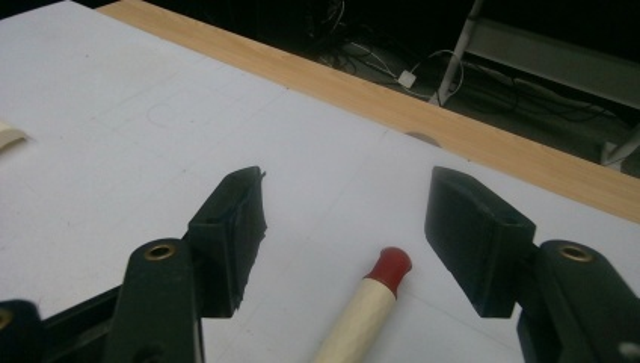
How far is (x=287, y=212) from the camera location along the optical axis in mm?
249

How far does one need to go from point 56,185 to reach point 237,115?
15.8 cm

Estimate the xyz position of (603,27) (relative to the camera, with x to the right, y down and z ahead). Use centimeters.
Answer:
(100.4, -54.2, 115.7)

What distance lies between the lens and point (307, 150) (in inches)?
11.69

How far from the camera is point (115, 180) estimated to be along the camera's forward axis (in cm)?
25.9

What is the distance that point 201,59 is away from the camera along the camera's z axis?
394 mm

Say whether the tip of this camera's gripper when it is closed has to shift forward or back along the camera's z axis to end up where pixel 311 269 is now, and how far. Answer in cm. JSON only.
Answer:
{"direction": "forward", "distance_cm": 10.6}

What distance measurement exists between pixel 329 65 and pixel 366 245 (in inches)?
63.24

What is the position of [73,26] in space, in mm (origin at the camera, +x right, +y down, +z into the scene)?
(-325, -204, 430)

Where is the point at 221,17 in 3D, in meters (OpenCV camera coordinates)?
(-0.420, -0.699, 1.396)

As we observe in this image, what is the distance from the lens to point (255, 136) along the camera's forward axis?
1.002 feet

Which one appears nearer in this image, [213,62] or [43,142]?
[43,142]

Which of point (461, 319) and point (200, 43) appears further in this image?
point (200, 43)

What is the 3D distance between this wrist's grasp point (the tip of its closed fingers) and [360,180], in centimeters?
16.6

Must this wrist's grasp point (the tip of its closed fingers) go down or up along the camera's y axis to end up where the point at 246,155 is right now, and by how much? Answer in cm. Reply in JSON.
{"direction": "up", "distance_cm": 2.9}

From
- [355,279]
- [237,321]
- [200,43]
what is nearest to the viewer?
[237,321]

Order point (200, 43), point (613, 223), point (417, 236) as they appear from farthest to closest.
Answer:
point (200, 43), point (613, 223), point (417, 236)

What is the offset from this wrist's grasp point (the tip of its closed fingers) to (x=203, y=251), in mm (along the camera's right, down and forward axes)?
(-34, 9, -41)

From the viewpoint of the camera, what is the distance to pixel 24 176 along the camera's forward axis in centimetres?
25.7

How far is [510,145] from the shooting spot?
1.139ft

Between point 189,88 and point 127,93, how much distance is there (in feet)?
0.203

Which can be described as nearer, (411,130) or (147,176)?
(147,176)

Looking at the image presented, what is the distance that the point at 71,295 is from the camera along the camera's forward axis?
197mm

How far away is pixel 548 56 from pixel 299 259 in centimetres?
151.8

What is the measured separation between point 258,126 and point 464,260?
260 millimetres

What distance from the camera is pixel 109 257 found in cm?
21.5

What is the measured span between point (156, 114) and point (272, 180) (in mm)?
145
